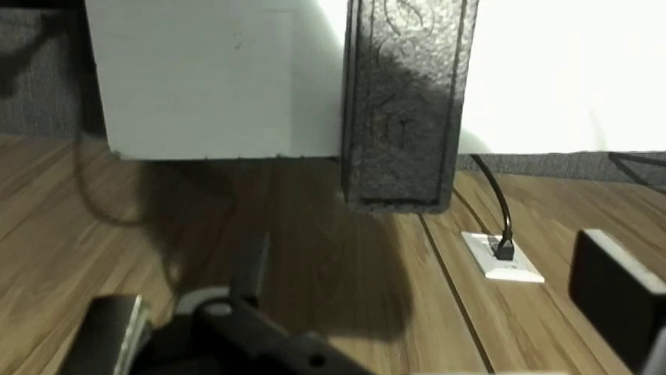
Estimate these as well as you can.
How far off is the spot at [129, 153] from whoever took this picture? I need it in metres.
That's 0.280 metres.
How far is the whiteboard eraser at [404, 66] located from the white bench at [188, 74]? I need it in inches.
roughly 4.1 inches
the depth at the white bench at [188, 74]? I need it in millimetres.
Estimated at 266 millimetres.
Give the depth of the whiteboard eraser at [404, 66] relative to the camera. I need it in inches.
About 9.3 inches.
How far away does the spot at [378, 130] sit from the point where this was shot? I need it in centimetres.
Roughly 24.6 centimetres from the viewpoint.
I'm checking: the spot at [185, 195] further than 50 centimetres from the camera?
Yes.
